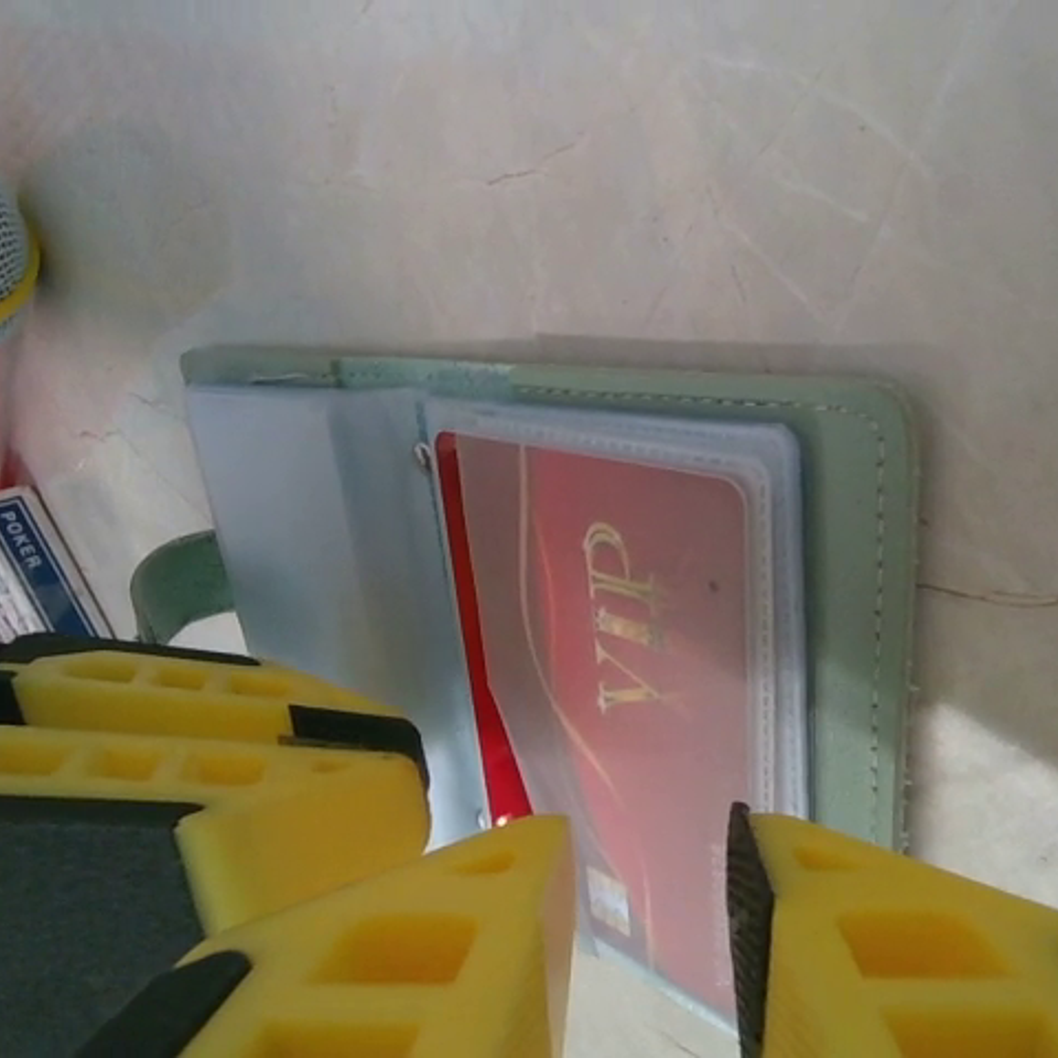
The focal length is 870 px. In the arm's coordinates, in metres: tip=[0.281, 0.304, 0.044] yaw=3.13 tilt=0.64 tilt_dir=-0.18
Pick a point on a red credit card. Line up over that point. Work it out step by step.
Red credit card: at (602, 563)
Where the gripper would land: (760, 755)
Error right in the picture ≈ -0.024 m
Error up in the picture ≈ 0.021 m
Picture right, in the arm's axes = (cos(yaw), sin(yaw)) = (cos(3.13), sin(3.13)) = (-1.000, 0.012)
Picture up, in the arm's axes = (-sin(yaw), cos(yaw)) = (-0.012, -1.000)
Move = error right · picture right + error up · picture up = -0.024 · (-1.000, 0.012) + 0.021 · (-0.012, -1.000) = (0.024, -0.021) m
New position = tip + move = (0.281, 0.304) + (0.024, -0.021) = (0.305, 0.283) m
Distance to move = √(0.024² + (-0.021)²) = 0.032 m
Lined up before moving (within 0.02 m)? 0.032 ≥ 0.02, so no
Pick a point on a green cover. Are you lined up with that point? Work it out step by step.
Green cover: at (854, 430)
Where the gripper would land: (760, 755)
Error right in the picture ≈ 0.007 m
Error up in the picture ≈ 0.041 m
Picture right, in the arm's axes = (cos(yaw), sin(yaw)) = (cos(3.13), sin(3.13)) = (-1.000, 0.012)
Picture up, in the arm's axes = (-sin(yaw), cos(yaw)) = (-0.012, -1.000)
Move = error right · picture right + error up · picture up = 0.007 · (-1.000, 0.012) + 0.041 · (-0.012, -1.000) = (-0.007, -0.041) m
New position = tip + move = (0.281, 0.304) + (-0.007, -0.041) = (0.274, 0.263) m
Distance to move = √((-0.007)² + (-0.041)²) = 0.042 m
Lined up (within 0.02 m)? 0.042 ≥ 0.02, so no
